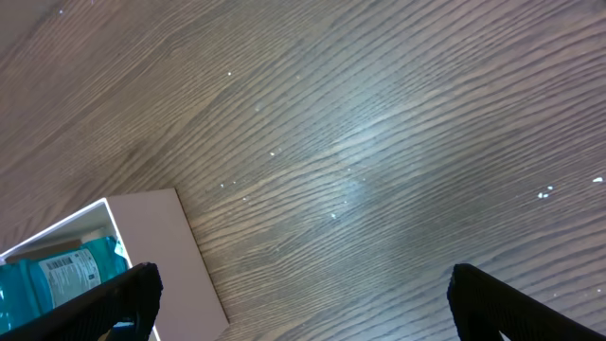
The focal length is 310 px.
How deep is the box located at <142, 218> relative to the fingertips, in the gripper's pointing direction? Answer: 0.201 m
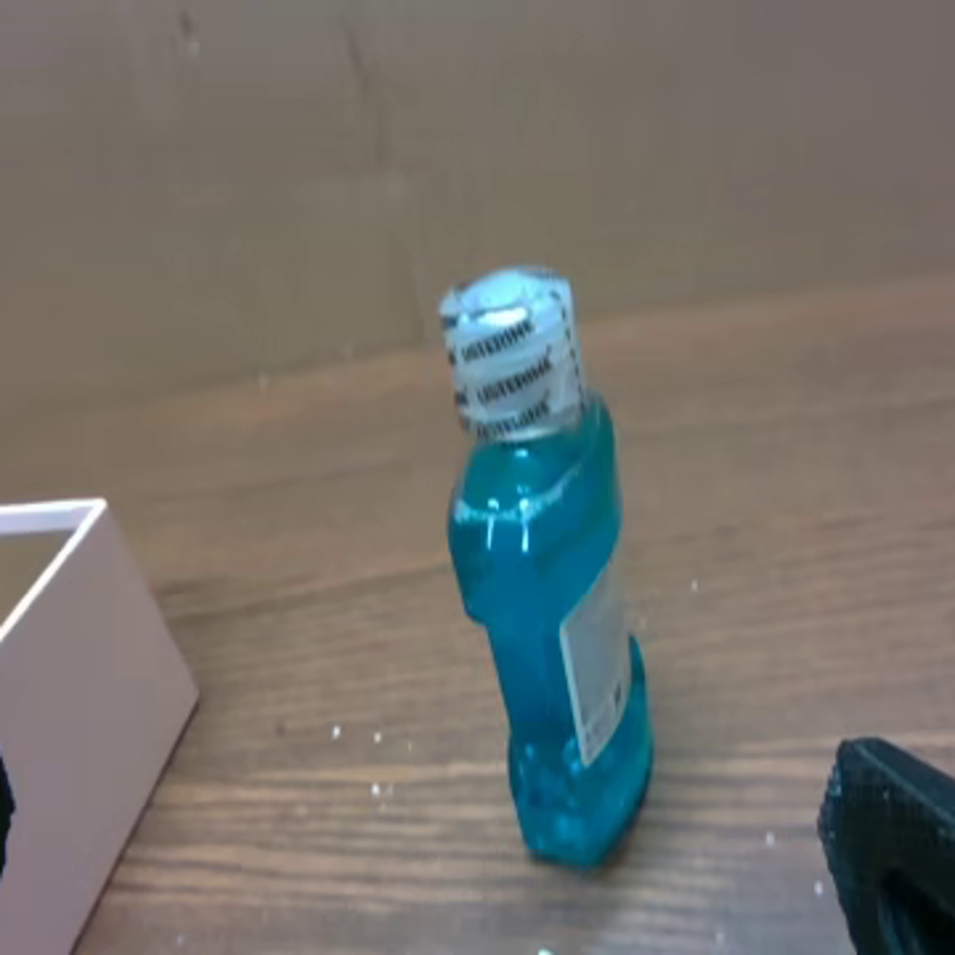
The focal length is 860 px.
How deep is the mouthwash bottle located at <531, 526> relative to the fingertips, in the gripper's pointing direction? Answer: 0.102 m
